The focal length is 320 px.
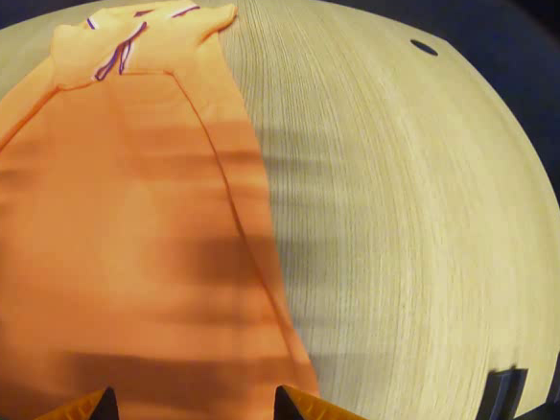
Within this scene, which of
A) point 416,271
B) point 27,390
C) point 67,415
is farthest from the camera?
point 416,271

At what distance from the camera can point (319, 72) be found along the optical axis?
318 millimetres

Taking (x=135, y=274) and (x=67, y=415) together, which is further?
(x=135, y=274)

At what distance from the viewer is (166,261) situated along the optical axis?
0.186 m

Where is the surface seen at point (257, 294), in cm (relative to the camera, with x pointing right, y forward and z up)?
(-1.3, 19.0, -6.1)

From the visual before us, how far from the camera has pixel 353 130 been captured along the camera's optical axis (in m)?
0.275

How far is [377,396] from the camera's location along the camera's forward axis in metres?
0.175

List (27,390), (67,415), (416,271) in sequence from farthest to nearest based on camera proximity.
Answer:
(416,271)
(27,390)
(67,415)

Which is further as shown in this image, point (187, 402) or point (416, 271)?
point (416, 271)

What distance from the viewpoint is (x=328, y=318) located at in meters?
0.193

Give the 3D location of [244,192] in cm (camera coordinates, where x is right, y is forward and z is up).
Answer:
(-2.5, 22.0, 1.4)

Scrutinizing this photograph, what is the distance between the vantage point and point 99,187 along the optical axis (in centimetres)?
19.9

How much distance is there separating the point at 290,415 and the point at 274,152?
206 mm

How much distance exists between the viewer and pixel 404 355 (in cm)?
19.1

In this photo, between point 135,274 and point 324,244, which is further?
point 324,244

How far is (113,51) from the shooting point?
286mm

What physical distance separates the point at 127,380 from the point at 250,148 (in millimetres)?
208

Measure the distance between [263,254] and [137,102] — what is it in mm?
190

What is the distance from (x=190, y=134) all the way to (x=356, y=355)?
222 mm

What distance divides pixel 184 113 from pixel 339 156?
135 millimetres

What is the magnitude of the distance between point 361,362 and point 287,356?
5.5 centimetres

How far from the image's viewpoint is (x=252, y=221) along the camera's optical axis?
212 mm

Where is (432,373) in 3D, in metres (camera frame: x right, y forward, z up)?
(0.132, 0.189, -0.129)
